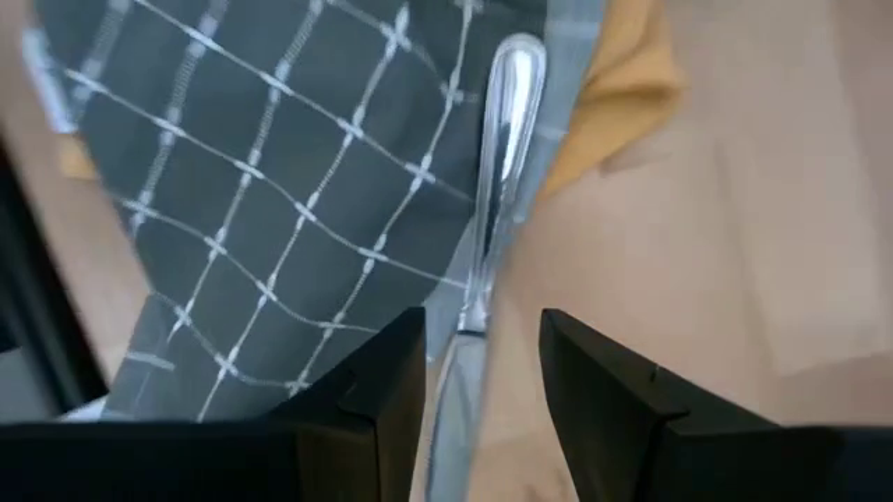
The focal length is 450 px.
<question>Say how the jaws should travel, in their own frame, to arrive at the silverware at pixel (519, 60).
A: right 1.5 cm, then up 6.2 cm, then forward 7.9 cm
B: right 1.5 cm, then down 6.2 cm, then forward 7.9 cm</question>
<answer>A</answer>
